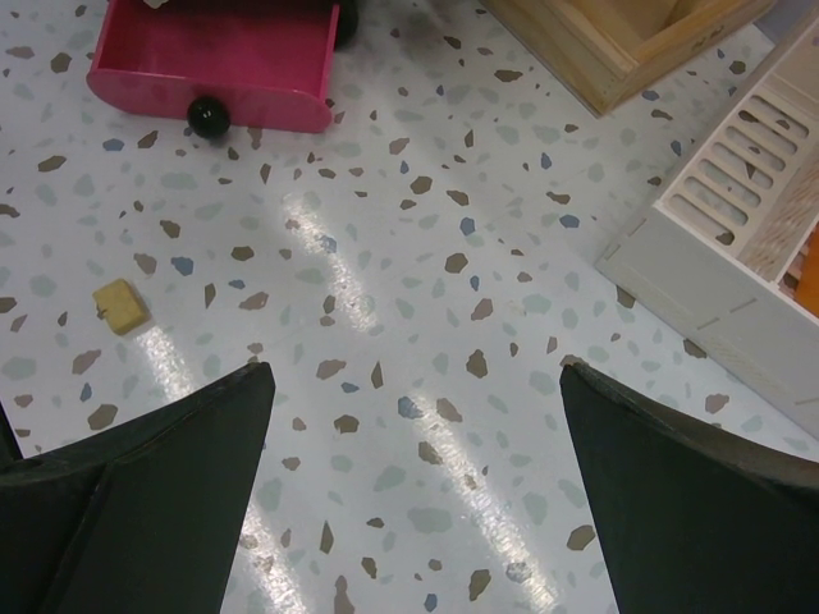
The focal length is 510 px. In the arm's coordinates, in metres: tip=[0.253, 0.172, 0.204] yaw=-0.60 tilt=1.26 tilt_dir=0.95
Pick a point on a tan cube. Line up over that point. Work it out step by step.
Tan cube: at (120, 306)
Where the gripper would land: (397, 452)
Gap right in the image ≈ -0.187 m
Gap up in the image ≈ 0.089 m
Image right, in the arm's axes = (cos(yaw), sin(yaw)) = (cos(-0.60), sin(-0.60)) = (0.825, -0.565)
Image up, in the arm's axes = (-sin(yaw), cos(yaw)) = (0.565, 0.825)
Move = gap right · image right + gap up · image up = -0.187 · (0.825, -0.565) + 0.089 · (0.565, 0.825) = (-0.104, 0.179) m
New position = tip + move = (0.253, 0.172) + (-0.104, 0.179) = (0.149, 0.351) m
Distance to move = √((-0.104)² + 0.179²) = 0.207 m
Lined up before moving (within 0.02 m)? 0.207 ≥ 0.02, so no
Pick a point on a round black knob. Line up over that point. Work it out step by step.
Round black knob: at (209, 118)
Where the gripper would land: (397, 452)
Gap right in the image ≈ -0.142 m
Gap up in the image ≈ 0.227 m
Image right, in the arm's axes = (cos(yaw), sin(yaw)) = (cos(-0.60), sin(-0.60)) = (0.825, -0.565)
Image up, in the arm's axes = (-sin(yaw), cos(yaw)) = (0.565, 0.825)
Move = gap right · image right + gap up · image up = -0.142 · (0.825, -0.565) + 0.227 · (0.565, 0.825) = (0.011, 0.268) m
New position = tip + move = (0.253, 0.172) + (0.011, 0.268) = (0.264, 0.440) m
Distance to move = √(0.011² + 0.268²) = 0.268 m
Lined up before moving (within 0.02 m)? 0.268 ≥ 0.02, so no
